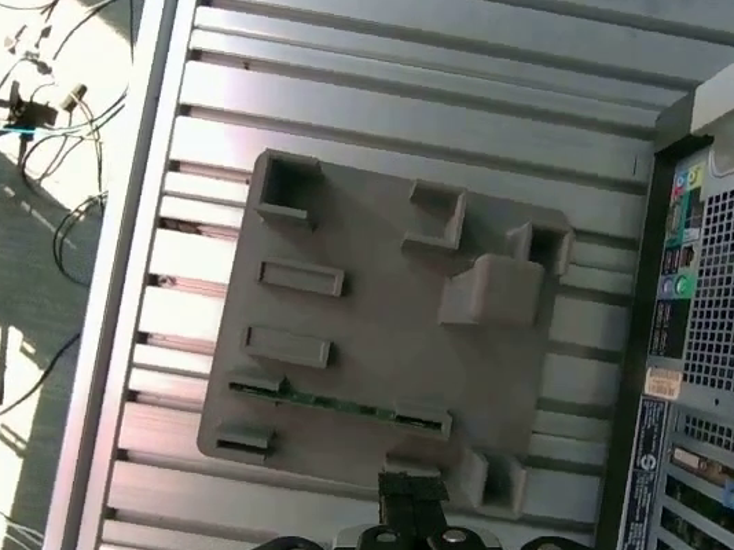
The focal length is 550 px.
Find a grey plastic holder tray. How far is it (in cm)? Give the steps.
Pixel: (392, 300)
Endpoints: (227, 300), (542, 365)
Span in pixels = √((542 − 227)² + (365 − 300)²) = 322 px
Real span ≈ 21.5 cm
Depth = focal length × real span / span in pixels = 550 × 21.5 / 322 = 36.7 cm
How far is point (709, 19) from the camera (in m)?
0.385
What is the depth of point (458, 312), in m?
0.305
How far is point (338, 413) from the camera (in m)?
0.357
